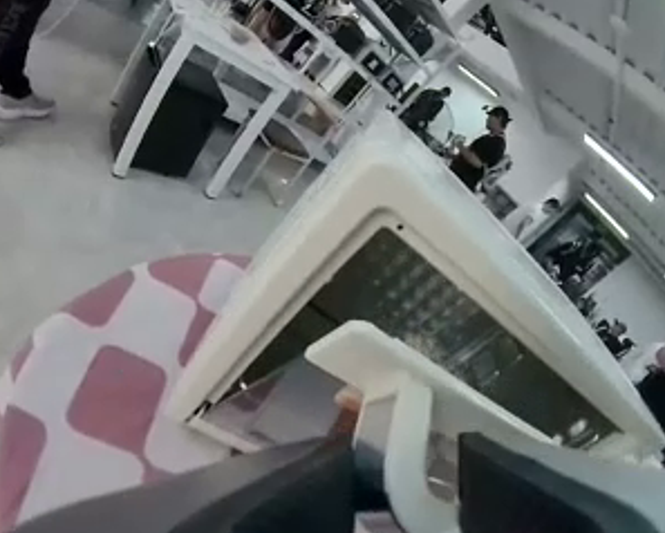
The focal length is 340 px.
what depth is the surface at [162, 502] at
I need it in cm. 5.5
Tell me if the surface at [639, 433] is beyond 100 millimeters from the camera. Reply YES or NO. YES
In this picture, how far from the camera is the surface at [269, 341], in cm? 19.6
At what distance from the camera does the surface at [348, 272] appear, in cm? 16.7
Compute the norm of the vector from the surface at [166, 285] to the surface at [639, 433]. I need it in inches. 19.9
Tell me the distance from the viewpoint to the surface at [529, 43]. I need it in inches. 133.2
